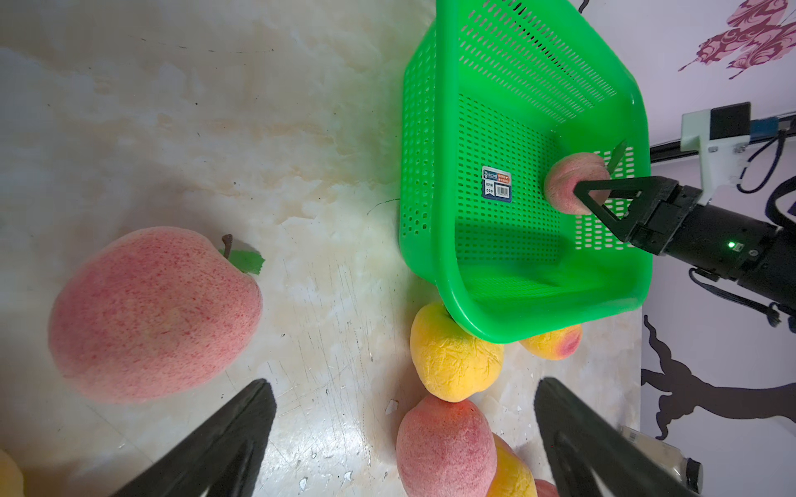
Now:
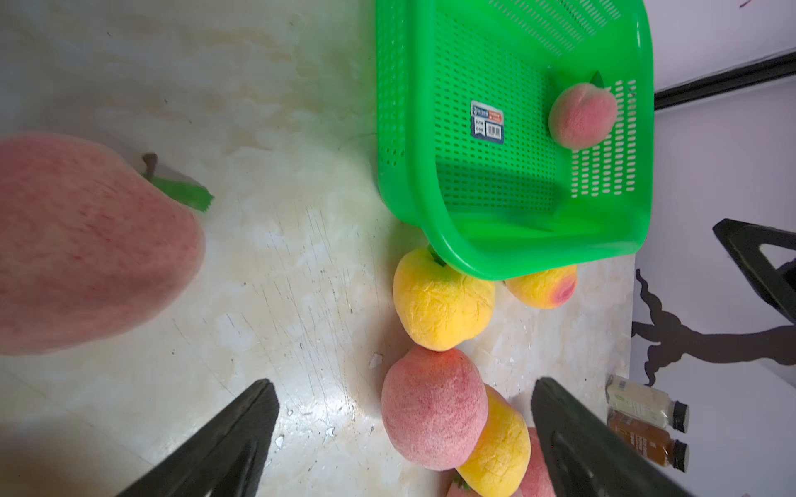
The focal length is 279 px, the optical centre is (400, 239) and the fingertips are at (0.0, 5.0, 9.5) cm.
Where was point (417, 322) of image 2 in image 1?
[432, 375]
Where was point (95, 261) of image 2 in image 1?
[198, 335]
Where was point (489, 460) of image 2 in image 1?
out of view
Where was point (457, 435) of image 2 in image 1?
[468, 487]
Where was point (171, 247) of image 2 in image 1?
[245, 318]
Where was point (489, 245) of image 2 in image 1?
[497, 307]
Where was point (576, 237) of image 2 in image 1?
[580, 294]
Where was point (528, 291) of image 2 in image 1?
[535, 342]
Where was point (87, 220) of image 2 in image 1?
[195, 303]
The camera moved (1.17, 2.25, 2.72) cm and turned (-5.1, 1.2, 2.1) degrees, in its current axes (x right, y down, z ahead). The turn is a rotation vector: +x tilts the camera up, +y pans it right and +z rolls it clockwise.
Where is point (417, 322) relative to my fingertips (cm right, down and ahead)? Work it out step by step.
Match in image 1: (432, 375)
Lens distortion: small, but non-square pixels can throw off triangulation
Depth by eye ≈ 18.8 cm
Right of the camera ≈ 1.1 cm
Down from the camera ≈ 5.2 cm
From the fingertips = (right, down, depth) − fingertips = (1.1, 5.2, 18.8) − (0.0, 5.0, 9.5) = (1.1, 0.2, 9.3) cm
Between the fingers? no
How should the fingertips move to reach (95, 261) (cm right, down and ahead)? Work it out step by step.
Match in image 1: (198, 335)
Lens distortion: small
Corrected for the turn = (198, 335) rotated by (5.1, -1.2, -2.1) degrees = (198, 316)
Shift in x = 198 − 95 = 103 px
Pixels from centre = 198 − 400 = -202 px
Depth = (focal length × move right − pixels from centre × move ahead) / shift = (279 × 1.17 − (-202) × 2.72) / 103 = (326.43 − (-549.44)) / 103 = 875.87 / 103 = 8.5 cm
Right of the camera = (x − centre x) × depth / focal length = (95 − 400) × 8.5 / 279 = -9.3 cm
Down from the camera = (y − centre y) × depth / focal length = (261 − 239) × 8.5 / 279 = 0.7 cm
From the fingertips = (right, down, depth) − fingertips = (-9.3, 0.7, 8.5) − (0.0, 5.0, 9.5) = (-9.3, -4.3, -1.0) cm
Between the fingers? no
